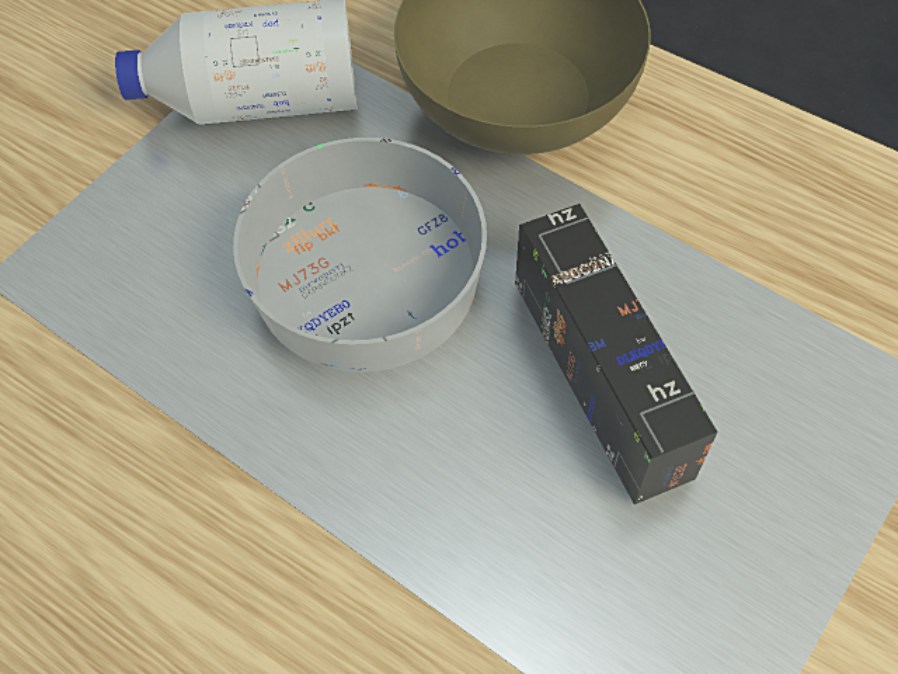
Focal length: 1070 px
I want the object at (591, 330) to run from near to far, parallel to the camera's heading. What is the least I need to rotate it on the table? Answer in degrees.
Approximately 21°.

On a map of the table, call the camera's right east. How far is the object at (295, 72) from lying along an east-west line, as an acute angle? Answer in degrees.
Approximately 7°.

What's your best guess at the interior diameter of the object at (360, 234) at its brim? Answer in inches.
Approximately 5.4 in.

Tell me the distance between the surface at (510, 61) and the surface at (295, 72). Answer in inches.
Approximately 5.9 in.

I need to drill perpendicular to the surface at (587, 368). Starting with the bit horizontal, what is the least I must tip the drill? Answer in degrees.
Approximately 0°.

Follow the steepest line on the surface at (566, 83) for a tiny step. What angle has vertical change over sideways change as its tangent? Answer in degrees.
Approximately 0°.

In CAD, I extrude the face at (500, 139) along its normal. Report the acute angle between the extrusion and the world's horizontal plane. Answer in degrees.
Approximately 11°.

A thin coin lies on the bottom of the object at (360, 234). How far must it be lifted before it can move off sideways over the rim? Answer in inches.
Approximately 1.5 in.

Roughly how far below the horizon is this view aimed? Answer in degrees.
Approximately 60°.

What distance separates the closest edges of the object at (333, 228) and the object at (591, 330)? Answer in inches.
Approximately 0.7 in.

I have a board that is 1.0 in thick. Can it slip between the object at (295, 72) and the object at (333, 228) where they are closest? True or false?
True.

